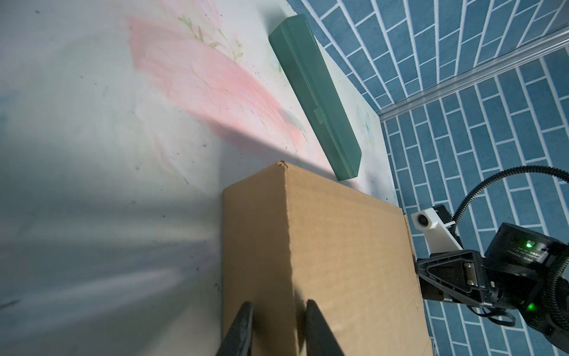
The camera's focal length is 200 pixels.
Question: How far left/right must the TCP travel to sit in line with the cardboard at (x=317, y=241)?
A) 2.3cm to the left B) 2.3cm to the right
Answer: B

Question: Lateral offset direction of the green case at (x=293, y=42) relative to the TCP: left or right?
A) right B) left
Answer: A

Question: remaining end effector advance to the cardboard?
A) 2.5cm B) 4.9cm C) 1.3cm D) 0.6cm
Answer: A

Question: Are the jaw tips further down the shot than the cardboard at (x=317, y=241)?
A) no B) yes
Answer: B

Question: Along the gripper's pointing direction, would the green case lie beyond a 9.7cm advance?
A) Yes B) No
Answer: A

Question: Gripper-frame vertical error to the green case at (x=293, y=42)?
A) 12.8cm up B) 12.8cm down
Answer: A

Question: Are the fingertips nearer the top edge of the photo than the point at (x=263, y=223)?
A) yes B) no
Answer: B

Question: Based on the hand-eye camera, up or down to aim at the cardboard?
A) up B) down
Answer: A

